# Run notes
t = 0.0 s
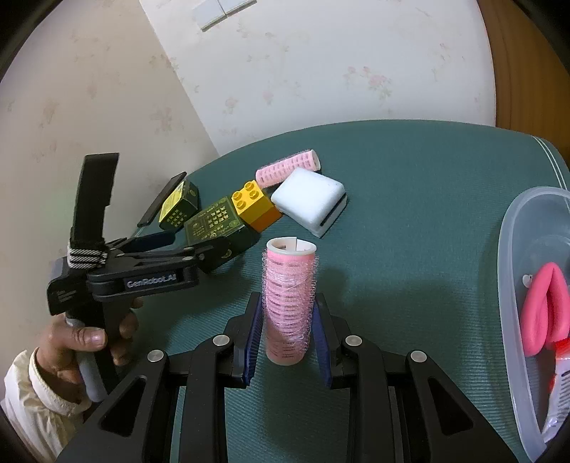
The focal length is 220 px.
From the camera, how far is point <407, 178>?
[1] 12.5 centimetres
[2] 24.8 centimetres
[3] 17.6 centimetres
[3] 17.6 centimetres
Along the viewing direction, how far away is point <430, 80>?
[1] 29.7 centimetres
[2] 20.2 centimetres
[1] 29.7 centimetres
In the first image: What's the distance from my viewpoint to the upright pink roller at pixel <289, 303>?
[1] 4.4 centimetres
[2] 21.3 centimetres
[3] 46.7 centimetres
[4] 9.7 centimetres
[4] 9.7 centimetres
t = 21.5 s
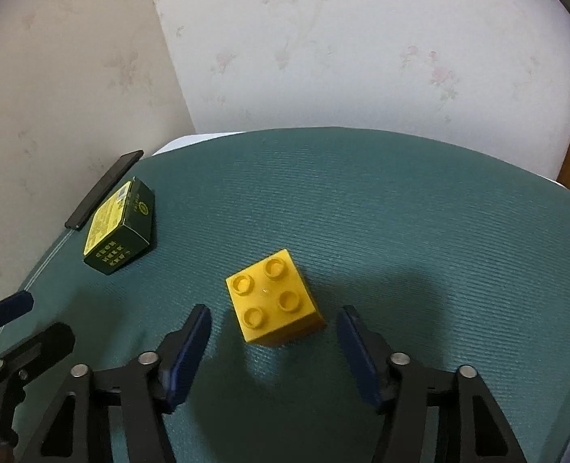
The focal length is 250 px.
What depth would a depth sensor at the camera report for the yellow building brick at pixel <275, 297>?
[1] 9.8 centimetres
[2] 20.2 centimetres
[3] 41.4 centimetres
[1] 9.8 centimetres
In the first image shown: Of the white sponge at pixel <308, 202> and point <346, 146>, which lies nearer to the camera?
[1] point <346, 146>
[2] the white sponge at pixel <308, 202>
[2] the white sponge at pixel <308, 202>
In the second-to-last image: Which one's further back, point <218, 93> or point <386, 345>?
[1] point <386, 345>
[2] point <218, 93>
[2] point <218, 93>
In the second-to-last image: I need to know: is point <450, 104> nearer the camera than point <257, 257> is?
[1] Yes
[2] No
[2] No
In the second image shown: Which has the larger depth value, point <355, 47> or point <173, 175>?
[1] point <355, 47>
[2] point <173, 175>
[1] point <355, 47>
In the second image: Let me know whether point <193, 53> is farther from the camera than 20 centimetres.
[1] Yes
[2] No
[1] Yes
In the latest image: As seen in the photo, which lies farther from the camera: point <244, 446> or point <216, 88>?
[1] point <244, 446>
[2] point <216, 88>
[2] point <216, 88>
